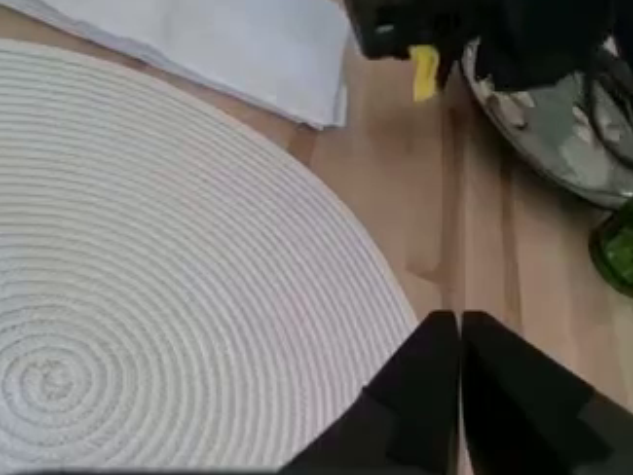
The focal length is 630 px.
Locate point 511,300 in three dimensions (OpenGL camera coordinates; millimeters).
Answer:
(127, -41, -398)

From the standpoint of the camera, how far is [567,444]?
60 millimetres

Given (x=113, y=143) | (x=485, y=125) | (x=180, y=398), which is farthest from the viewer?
(x=485, y=125)

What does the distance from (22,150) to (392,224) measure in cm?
20.1

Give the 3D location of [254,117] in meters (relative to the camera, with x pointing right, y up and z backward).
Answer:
(-0.036, 0.072, -0.387)

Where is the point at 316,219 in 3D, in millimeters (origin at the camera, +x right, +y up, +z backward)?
(1, 10, -359)

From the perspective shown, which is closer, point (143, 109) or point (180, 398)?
point (180, 398)

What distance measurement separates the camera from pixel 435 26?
15.10 inches

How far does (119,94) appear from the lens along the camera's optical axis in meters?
0.34

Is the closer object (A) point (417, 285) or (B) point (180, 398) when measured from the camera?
(B) point (180, 398)

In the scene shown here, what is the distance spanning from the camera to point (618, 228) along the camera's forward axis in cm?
45.0

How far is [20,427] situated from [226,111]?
0.680 feet

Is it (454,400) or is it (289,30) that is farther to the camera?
(289,30)

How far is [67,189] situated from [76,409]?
0.10 metres

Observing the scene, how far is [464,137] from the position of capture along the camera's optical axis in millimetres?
478

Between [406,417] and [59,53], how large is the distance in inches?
13.19

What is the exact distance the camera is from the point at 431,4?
378 millimetres

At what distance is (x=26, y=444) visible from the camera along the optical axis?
23.0 centimetres

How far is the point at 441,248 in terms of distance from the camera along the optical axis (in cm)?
39.7

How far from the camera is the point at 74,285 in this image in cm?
27.1

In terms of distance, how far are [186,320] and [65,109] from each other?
0.13 m

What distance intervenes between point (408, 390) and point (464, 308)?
31.3 centimetres

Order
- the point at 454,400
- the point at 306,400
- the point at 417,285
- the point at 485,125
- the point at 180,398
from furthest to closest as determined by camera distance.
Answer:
the point at 485,125, the point at 417,285, the point at 306,400, the point at 180,398, the point at 454,400
